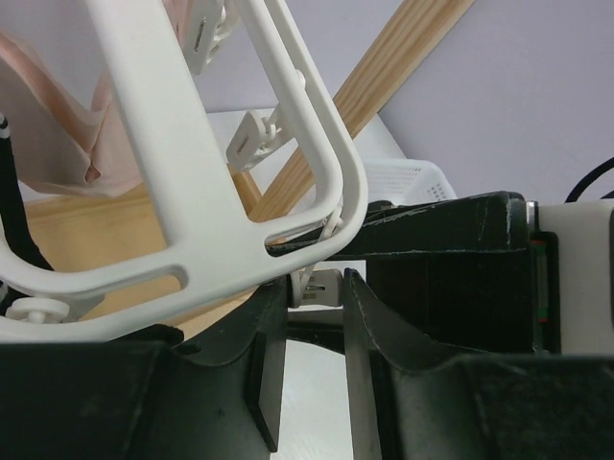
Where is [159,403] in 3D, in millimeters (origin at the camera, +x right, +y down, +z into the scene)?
(-15, 17, 37)

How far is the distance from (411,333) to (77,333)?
8.2cm

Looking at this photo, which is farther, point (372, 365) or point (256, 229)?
point (256, 229)

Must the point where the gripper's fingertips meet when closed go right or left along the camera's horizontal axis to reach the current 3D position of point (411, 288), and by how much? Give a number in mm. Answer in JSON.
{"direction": "right", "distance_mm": 46}

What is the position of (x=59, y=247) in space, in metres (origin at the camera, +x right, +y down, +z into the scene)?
(-0.336, 0.023, 0.493)

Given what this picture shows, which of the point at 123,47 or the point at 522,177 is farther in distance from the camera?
the point at 522,177

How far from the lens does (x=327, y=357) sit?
2.009 ft

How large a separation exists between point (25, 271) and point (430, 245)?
0.416 feet

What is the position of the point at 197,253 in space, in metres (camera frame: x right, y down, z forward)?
(-0.033, 0.007, 0.109)

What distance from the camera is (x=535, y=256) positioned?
132 mm

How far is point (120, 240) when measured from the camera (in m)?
0.537

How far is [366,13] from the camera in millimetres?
713

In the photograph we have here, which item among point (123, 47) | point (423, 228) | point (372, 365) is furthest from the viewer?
point (423, 228)

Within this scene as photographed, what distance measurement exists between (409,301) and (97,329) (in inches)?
5.21

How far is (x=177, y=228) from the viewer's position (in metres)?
0.109

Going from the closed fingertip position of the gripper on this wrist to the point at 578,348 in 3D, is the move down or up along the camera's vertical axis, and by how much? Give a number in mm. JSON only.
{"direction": "down", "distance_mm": 22}

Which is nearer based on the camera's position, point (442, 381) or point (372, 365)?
point (442, 381)

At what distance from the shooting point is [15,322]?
8.9 centimetres

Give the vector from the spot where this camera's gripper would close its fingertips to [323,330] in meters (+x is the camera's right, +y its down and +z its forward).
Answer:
(0.004, 0.024, 0.012)

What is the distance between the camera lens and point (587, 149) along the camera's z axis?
2.336 feet

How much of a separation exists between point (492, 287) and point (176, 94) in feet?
0.436

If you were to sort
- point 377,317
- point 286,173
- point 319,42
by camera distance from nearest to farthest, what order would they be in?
1. point 377,317
2. point 286,173
3. point 319,42

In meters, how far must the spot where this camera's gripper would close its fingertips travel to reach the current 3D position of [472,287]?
0.064

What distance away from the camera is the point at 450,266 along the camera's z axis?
6.26 inches

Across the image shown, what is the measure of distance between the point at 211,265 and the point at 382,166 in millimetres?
701

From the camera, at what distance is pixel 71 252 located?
1.635 feet

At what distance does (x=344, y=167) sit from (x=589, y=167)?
0.781 meters
